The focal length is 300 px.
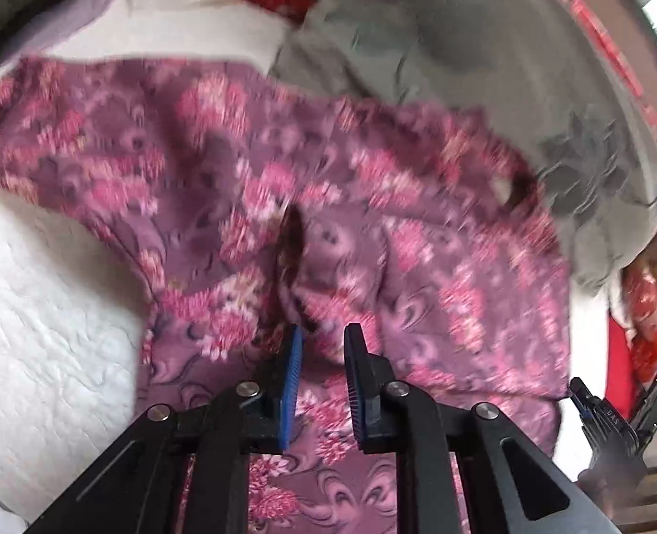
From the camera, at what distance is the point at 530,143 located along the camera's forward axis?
223 millimetres

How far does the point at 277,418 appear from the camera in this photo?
0.221ft

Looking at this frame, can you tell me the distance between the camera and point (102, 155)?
105 mm

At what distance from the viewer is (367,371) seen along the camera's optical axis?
0.277ft

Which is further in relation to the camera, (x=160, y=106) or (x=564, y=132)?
(x=564, y=132)

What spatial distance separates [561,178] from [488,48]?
165 millimetres

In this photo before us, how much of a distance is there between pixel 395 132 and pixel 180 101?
0.152 meters

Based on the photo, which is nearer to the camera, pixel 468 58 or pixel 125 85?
pixel 125 85

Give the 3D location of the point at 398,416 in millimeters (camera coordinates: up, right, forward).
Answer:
(-39, 18, 69)

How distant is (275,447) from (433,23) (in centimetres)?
29.2

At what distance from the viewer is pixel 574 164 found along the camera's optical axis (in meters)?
0.226

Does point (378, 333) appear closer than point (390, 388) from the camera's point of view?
No

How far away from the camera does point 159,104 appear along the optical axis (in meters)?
0.120

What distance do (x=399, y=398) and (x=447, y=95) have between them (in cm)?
24.2

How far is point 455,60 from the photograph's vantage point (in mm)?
188

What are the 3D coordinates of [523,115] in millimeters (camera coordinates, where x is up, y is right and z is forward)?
(143, 187, 207)

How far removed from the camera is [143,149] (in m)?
0.116
